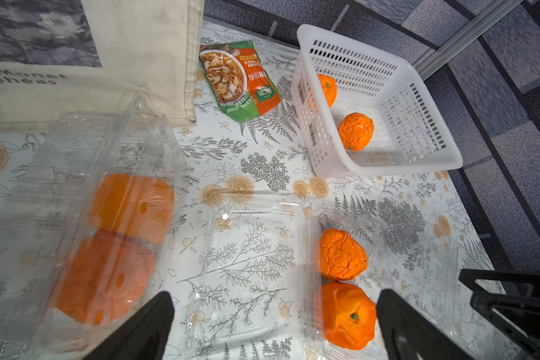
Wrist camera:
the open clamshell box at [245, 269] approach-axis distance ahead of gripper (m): 0.131
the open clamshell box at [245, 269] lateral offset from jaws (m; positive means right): -0.035
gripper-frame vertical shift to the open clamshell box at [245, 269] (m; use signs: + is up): -0.130
